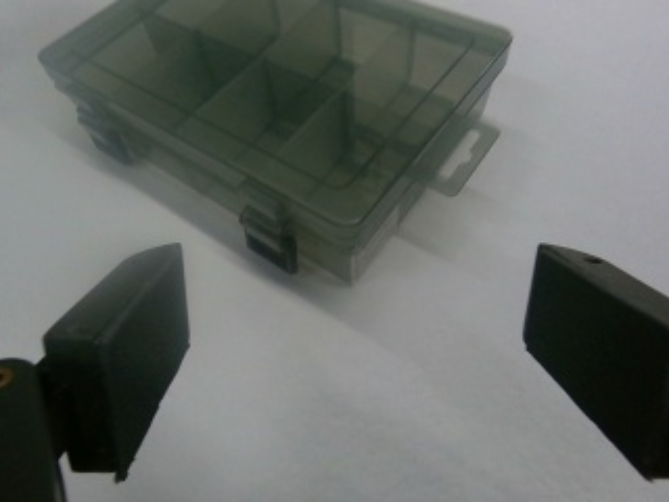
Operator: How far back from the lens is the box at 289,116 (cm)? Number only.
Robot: 24.6
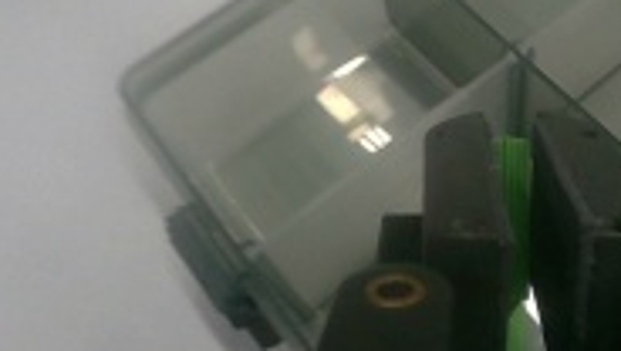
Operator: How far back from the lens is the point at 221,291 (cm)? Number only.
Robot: 14.1
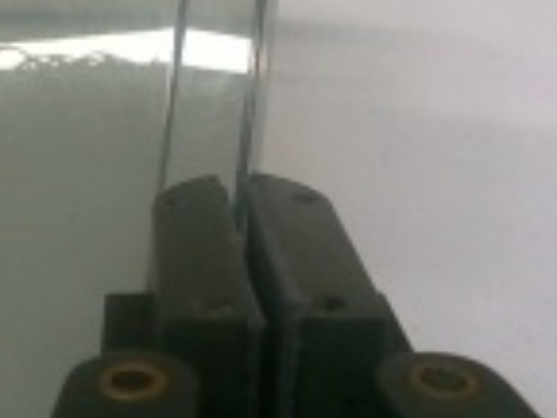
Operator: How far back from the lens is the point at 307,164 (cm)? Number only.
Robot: 16.2
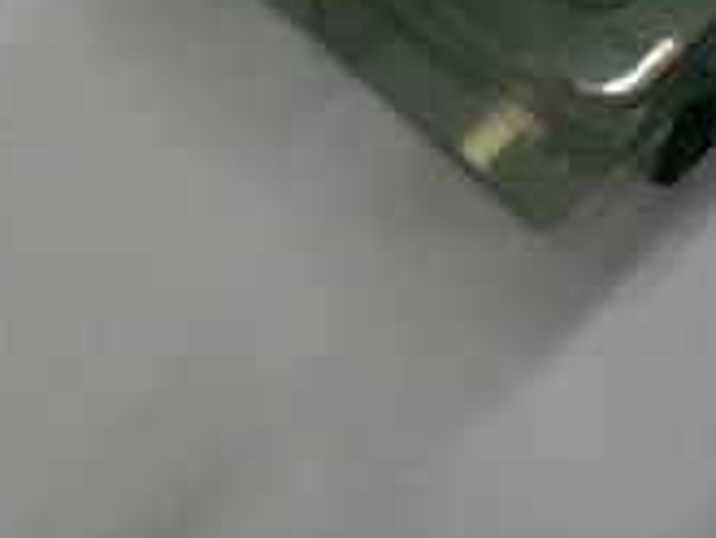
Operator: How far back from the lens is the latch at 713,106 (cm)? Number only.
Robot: 16.5
